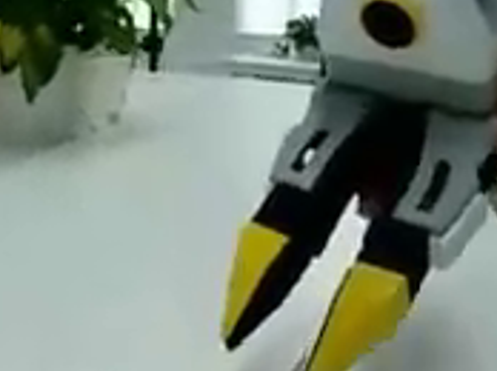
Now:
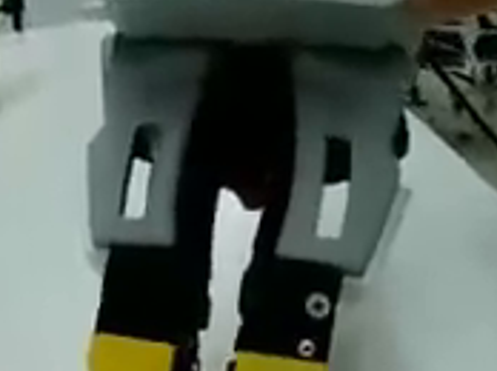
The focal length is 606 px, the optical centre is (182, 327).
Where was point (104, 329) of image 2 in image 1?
moved
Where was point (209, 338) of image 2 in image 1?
out of view
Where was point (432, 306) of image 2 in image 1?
out of view
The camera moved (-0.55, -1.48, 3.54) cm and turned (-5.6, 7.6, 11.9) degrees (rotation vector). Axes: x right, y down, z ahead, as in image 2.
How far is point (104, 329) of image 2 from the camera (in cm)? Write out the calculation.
In image 1: it moved, so can't triangulate
Depth ≈ 13.9 cm
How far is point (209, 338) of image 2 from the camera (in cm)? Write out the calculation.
In image 1: out of view, so can't triangulate
Depth ≈ 24.1 cm
